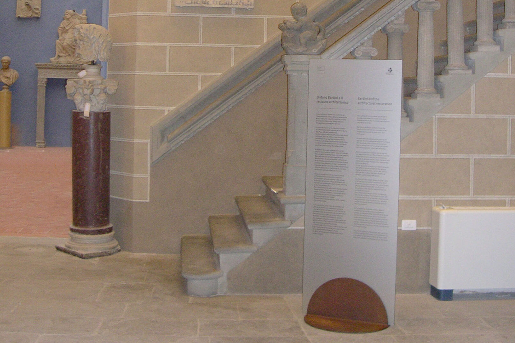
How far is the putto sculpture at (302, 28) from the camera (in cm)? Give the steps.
Edge pixels: (302, 2), (302, 54)
Actual size ≈ 32.7 cm
Apparent size = 54 - 2 = 52 px
Focal length ≈ 650 px
Distance = focal length · actual size / apparent size = 650 · 32.7 / 52 = 408.8 cm
